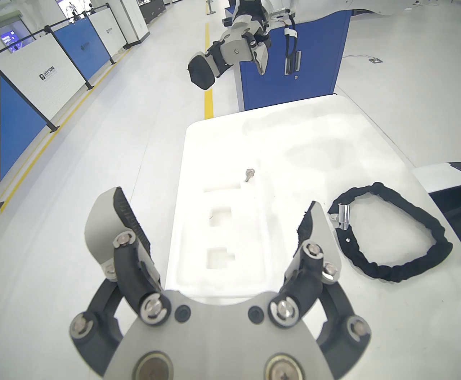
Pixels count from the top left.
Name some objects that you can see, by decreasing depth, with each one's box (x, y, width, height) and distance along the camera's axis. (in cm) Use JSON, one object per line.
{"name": "white partition panel", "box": [89, 9, 38, 47], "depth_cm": 397.7}
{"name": "blue partition panel", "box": [55, 18, 55, 62], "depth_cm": 328.1}
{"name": "blue metal cabinet", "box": [238, 11, 114, 99], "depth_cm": 90.2}
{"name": "white plastic tray", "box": [166, 95, 275, 203], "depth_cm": 43.4}
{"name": "small silver key", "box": [245, 168, 10, 14], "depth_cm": 43.3}

